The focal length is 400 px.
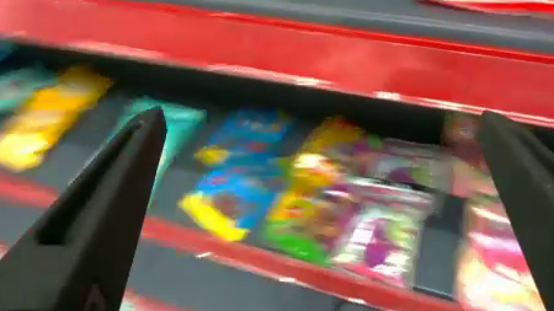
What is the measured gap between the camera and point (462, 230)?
0.578m

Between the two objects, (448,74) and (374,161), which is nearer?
(448,74)

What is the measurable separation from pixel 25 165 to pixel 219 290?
1.577 ft

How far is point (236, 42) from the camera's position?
269 mm

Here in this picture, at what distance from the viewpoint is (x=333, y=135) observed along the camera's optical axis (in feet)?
2.249

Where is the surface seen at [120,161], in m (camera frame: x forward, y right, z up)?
(0.103, -0.039, -0.002)

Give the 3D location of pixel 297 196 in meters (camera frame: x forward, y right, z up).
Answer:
(0.621, 0.032, -0.062)

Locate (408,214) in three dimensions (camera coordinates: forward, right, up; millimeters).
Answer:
(570, 186, -84)

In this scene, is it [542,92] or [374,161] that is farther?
[374,161]

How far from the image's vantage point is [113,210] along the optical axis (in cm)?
9.3

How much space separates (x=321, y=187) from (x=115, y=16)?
0.411m

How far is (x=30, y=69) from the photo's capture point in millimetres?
821

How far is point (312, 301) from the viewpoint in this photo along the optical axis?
0.910m

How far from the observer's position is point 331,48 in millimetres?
247

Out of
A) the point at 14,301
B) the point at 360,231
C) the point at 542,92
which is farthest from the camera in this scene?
the point at 360,231

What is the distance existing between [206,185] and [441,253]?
0.358 meters

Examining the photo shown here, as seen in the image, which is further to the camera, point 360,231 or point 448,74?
point 360,231

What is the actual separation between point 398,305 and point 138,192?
1.735ft

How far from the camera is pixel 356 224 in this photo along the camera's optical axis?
0.584m

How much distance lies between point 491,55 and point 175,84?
665 mm

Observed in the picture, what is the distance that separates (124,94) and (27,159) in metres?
0.199

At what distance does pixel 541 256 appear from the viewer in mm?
95

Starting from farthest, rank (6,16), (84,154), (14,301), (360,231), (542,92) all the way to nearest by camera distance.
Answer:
1. (84,154)
2. (360,231)
3. (6,16)
4. (542,92)
5. (14,301)
